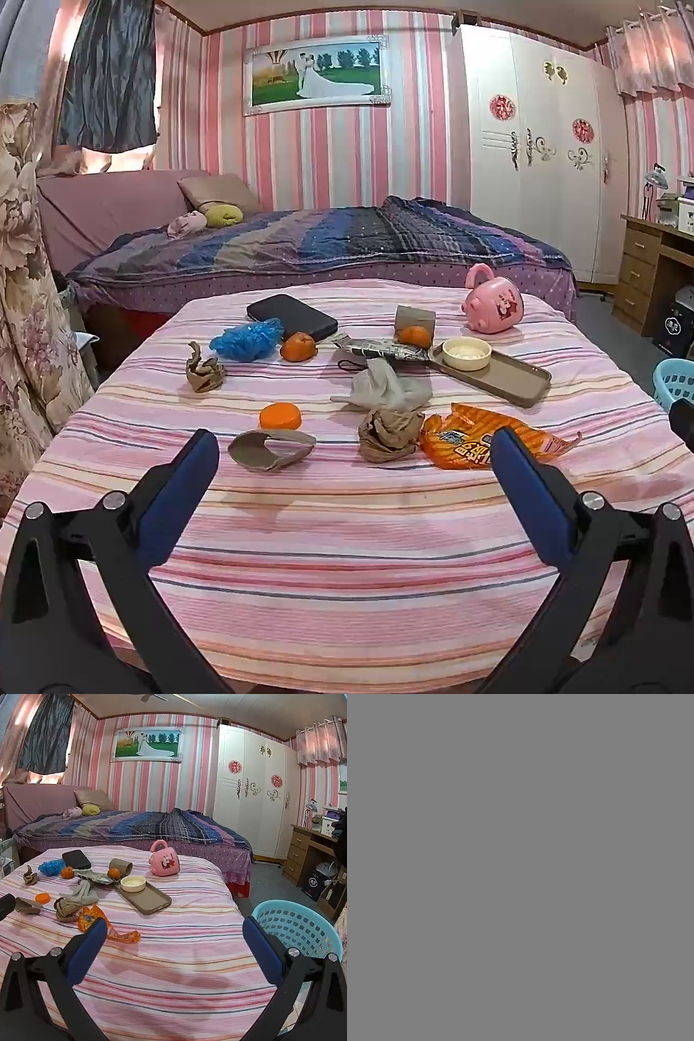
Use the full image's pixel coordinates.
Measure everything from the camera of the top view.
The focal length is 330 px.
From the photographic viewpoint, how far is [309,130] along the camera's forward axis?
2456 mm

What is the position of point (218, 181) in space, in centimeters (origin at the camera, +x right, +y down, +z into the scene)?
(-111.3, -141.9, 243.5)

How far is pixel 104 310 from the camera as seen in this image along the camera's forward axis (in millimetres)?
1134

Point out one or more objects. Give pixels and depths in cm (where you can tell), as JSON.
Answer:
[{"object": "tabletop", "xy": [353, 535], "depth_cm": 19.4}, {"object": "orange snack wrapper", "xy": [487, 438]}]

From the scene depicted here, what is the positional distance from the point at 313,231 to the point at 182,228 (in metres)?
0.890

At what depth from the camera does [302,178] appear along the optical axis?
2.668 metres

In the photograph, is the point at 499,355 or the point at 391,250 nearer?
the point at 499,355

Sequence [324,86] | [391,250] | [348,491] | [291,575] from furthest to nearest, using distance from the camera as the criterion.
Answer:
[324,86]
[391,250]
[348,491]
[291,575]

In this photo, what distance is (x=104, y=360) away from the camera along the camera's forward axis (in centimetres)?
127.9

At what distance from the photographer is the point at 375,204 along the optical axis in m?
2.739

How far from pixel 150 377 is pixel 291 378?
18.7 centimetres

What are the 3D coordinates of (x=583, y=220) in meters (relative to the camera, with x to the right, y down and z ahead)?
(1.908, -1.013, 2.028)

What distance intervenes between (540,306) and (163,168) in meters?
2.706

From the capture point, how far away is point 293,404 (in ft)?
1.087

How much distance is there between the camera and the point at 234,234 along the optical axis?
1.361 metres

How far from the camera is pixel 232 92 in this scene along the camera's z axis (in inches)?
89.23

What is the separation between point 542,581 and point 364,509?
0.135m

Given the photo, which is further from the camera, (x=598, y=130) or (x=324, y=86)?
(x=324, y=86)
